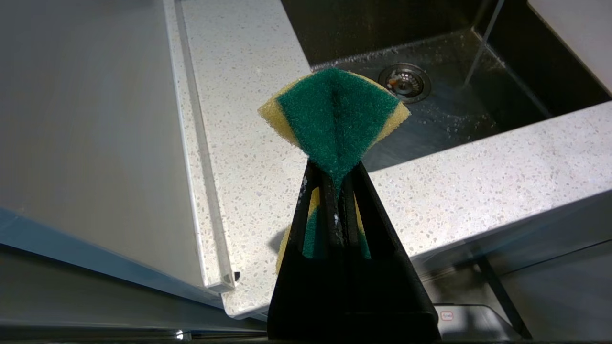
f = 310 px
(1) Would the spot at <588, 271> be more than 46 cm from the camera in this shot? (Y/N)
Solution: Y.
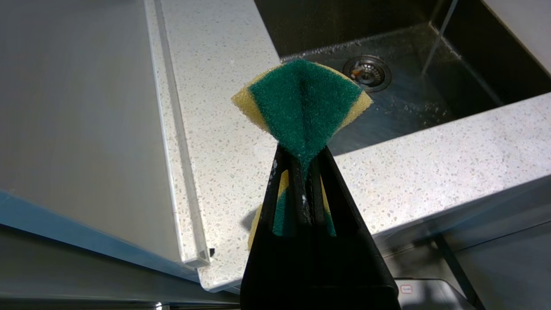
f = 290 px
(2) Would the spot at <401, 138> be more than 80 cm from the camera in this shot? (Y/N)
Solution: N.
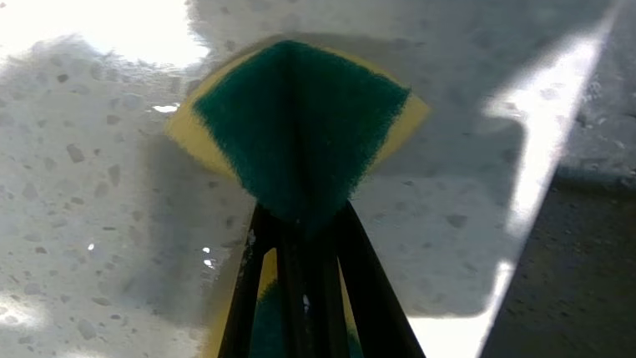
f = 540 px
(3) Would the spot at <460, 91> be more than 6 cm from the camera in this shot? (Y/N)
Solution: Y.
